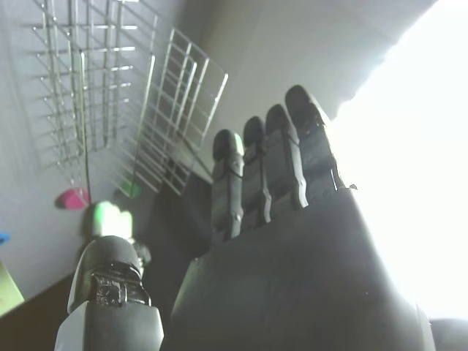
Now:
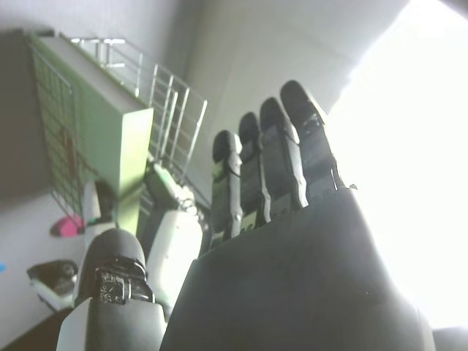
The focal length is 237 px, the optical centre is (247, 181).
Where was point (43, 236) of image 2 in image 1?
[48, 207]
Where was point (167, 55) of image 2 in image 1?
[184, 18]
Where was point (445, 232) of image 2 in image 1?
[459, 229]
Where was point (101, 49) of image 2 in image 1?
[112, 7]
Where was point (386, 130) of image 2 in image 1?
[416, 120]
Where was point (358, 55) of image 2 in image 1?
[398, 34]
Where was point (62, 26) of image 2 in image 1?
out of view
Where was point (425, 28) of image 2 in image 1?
out of view
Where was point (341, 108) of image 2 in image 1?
[371, 92]
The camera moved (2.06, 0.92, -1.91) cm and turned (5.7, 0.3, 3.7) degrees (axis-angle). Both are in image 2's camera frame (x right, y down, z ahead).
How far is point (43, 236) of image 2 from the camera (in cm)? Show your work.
Match in image 1: (48, 207)
Lens distortion: small
Corrected for the turn = (48, 207) rotated by (-5.7, -0.3, -3.7) degrees = (45, 245)
Disparity in y = 245 - 236 = 9 px, too small to triangulate
Depth by eye ~ 39.4 cm
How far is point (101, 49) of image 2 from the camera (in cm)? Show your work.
Match in image 1: (112, 7)
Lens distortion: small
Corrected for the turn = (112, 7) rotated by (-5.7, -0.3, -3.7) degrees = (109, 49)
Disparity in x = 109 - 101 = 8 px, too small to triangulate
Depth by eye ~ 28.0 cm
